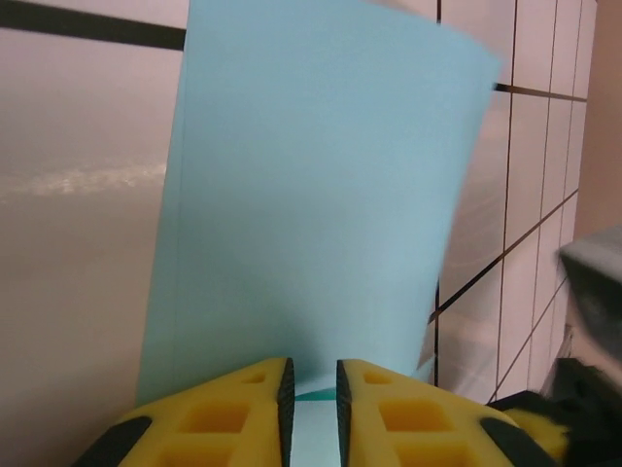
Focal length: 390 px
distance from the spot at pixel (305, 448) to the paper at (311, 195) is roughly 7.4 centimetres
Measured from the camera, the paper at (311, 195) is 10.2 centimetres away.
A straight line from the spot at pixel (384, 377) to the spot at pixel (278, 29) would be 8.0 centimetres long.
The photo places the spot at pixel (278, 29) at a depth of 8.8 centimetres.
